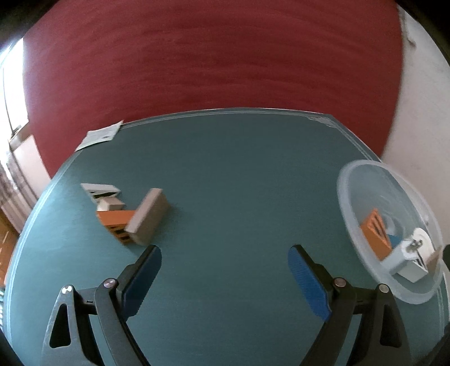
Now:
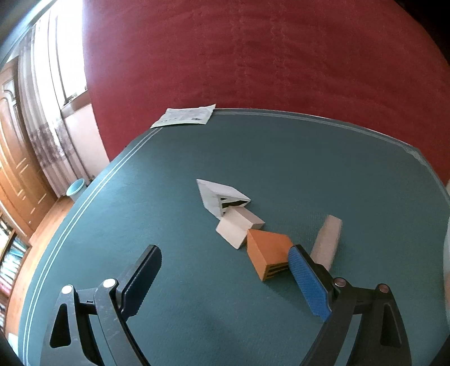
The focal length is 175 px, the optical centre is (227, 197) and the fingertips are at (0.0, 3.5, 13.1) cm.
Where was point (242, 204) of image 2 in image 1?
[113, 195]
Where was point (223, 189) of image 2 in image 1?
[98, 186]
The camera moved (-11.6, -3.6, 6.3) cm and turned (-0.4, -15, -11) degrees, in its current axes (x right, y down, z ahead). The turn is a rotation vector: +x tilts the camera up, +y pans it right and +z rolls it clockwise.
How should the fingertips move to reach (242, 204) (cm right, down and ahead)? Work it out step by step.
In image 1: (113, 195)
Lens distortion: too large to triangulate
Estimated depth ≈ 17.5 cm
Right of the camera = (x - centre x) × depth / focal length = (242 - 227) × 17.5 / 175 = 1.5 cm
Down from the camera = (y - centre y) × depth / focal length = (204 - 197) × 17.5 / 175 = 0.7 cm
From the fingertips = (right, down, depth) - fingertips = (1.5, 0.7, 17.5) - (0.0, 3.5, 13.1) = (1.5, -2.8, 4.4) cm
Between the fingers? no
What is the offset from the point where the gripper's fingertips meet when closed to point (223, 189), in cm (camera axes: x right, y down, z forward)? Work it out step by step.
In image 1: (98, 186)
Lens distortion: too large to triangulate
Estimated depth ≈ 16.5 cm
Right of the camera = (x - centre x) × depth / focal length = (223 - 227) × 16.5 / 175 = -0.4 cm
Down from the camera = (y - centre y) × depth / focal length = (189 - 197) × 16.5 / 175 = -0.8 cm
From the fingertips = (right, down, depth) - fingertips = (-0.4, -0.8, 16.5) - (0.0, 3.5, 13.1) = (-0.4, -4.3, 3.4) cm
Between the fingers? no
